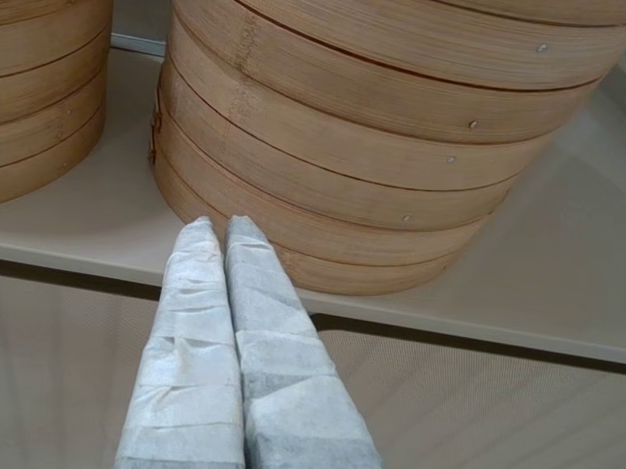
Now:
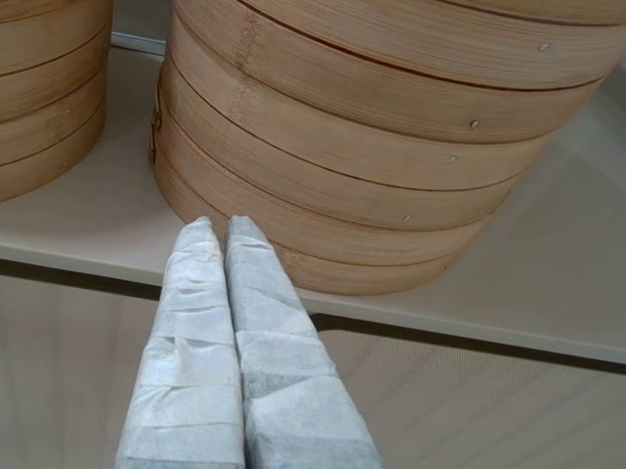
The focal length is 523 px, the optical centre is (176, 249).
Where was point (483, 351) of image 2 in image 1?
[482, 351]
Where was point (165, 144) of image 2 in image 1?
[165, 145]
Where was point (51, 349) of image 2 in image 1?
[51, 350]
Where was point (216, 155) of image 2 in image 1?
[216, 156]
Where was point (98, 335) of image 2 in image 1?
[98, 335]
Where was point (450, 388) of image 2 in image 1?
[449, 388]
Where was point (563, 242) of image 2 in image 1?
[562, 243]
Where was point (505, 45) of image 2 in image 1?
[503, 46]
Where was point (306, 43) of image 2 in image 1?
[306, 44]
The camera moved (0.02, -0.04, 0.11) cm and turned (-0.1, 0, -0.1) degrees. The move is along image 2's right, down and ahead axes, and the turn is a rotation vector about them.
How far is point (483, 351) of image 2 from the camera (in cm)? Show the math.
Same point in image 1: (482, 351)
Lens distortion: small
Corrected for the turn = (482, 351) rotated by (0.1, 0, 0.1) degrees = (482, 351)
Parallax in x = 482 − 483 = -1 px, too small to triangulate
Depth by eye ≈ 40.5 cm
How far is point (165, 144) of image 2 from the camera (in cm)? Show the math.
Same point in image 1: (165, 145)
Lens distortion: small
Corrected for the turn = (165, 145) rotated by (0.1, 0, 0.1) degrees = (165, 144)
Parallax in x = 165 − 165 = 0 px, too small to triangulate
Depth by eye ≈ 39.1 cm
